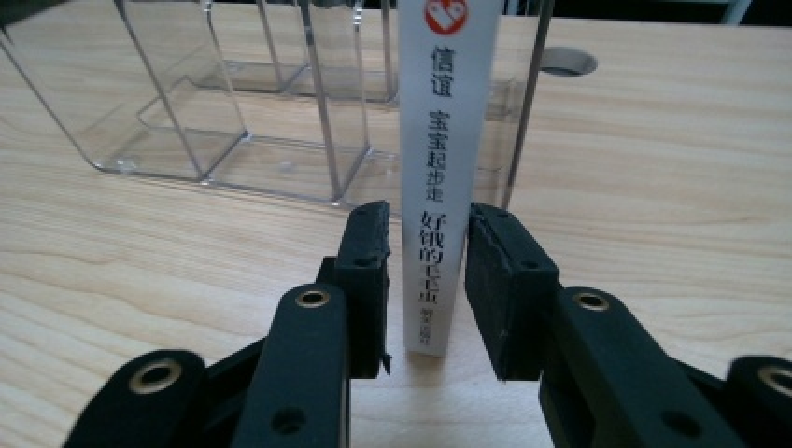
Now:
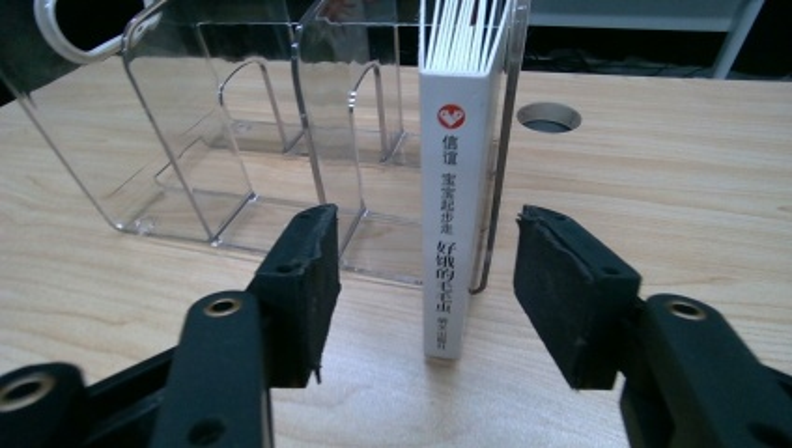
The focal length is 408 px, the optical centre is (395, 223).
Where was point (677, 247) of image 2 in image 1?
[705, 188]
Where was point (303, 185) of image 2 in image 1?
[301, 125]
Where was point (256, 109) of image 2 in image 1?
[249, 51]
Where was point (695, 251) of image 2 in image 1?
[725, 191]
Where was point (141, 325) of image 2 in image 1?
[124, 264]
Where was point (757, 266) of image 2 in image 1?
out of view
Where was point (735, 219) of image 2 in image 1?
[765, 161]
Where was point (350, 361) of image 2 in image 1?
hidden
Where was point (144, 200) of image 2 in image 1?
[127, 139]
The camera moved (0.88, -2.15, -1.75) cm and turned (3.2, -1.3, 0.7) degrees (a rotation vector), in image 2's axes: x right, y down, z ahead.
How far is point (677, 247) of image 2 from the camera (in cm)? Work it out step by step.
Same point in image 1: (705, 188)
Lens distortion: small
Without the rotation = (705, 188) rotated by (-3.2, 1.3, -0.7) degrees = (718, 207)
Disparity in x = 718 - 677 = 41 px
Pixels from centre = 718 - 395 = 323 px
Depth = (focal length · move right - pixels from centre · move ahead) / disparity = (408 · 0.88 - 323 · (-1.75)) / 41 = (359.04 - (-565.25)) / 41 = 924.29 / 41 = 22.5 cm
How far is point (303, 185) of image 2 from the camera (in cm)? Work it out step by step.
Same point in image 1: (301, 125)
Lens distortion: small
Without the rotation = (301, 125) rotated by (-3.2, 1.3, -0.7) degrees = (311, 150)
Disparity in y = 150 - 185 = -35 px
Pixels from centre = 150 - 223 = -73 px
Depth = (focal length · move down - pixels from centre · move ahead) / disparity = (408 · (-2.15) - (-73) · (-1.75)) / (-35) = (-877.2 - 127.75) / (-35) = -1004.95 / (-35) = 28.7 cm
